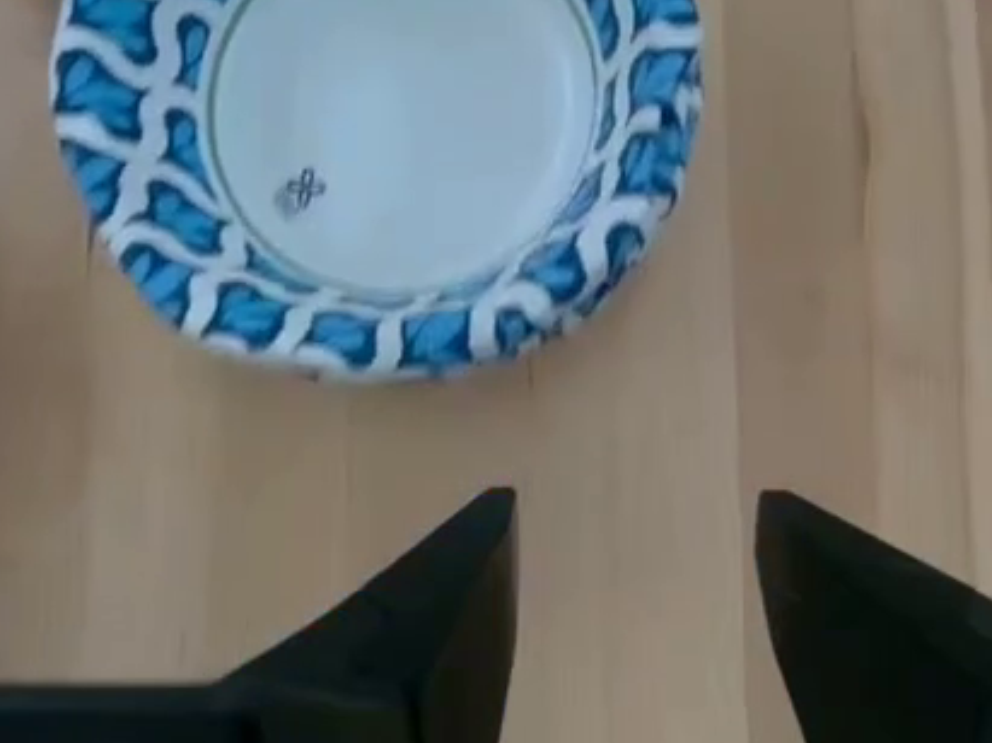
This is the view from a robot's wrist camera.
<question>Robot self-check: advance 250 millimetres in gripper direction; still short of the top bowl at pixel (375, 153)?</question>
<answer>no</answer>
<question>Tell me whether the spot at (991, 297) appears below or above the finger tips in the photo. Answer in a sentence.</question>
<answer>In the photo, the spot at (991, 297) is above the finger tips.</answer>
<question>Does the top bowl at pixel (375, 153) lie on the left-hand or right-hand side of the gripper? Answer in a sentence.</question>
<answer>Horizontally, the top bowl at pixel (375, 153) is offset from the gripper to the left.</answer>
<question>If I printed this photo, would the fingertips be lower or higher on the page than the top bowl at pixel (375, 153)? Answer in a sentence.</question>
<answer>In the photo, the fingertips appear lower than the top bowl at pixel (375, 153).</answer>
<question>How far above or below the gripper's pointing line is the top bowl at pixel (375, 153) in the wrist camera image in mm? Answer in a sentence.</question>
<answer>From the hand camera's perspective, the top bowl at pixel (375, 153) is offset from the gripper centerline by 43 millimetres up.</answer>
